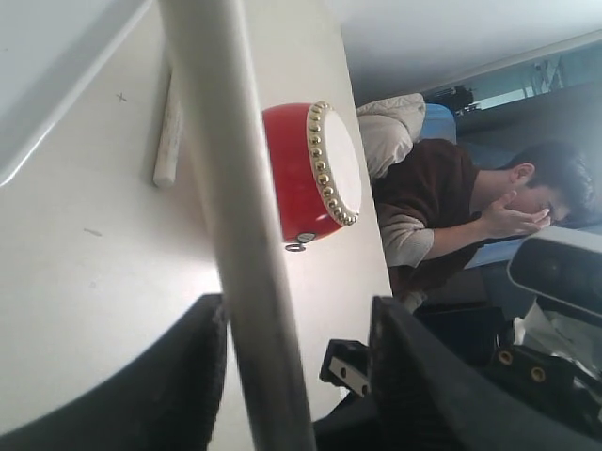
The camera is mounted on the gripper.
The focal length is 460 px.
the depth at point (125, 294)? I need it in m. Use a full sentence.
From where the picture was taken, point (125, 294) is about 0.298 m away.
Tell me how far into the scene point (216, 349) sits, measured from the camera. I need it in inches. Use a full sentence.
In this image, the depth of point (216, 349) is roughly 4.2 in.
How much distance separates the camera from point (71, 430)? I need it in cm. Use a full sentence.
The z-distance from the camera to point (71, 430) is 6.1 cm.
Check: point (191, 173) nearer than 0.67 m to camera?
Yes
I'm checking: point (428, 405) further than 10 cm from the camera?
No
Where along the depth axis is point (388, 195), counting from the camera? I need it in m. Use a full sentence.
Seen from the camera, point (388, 195) lies at a depth of 1.184 m.
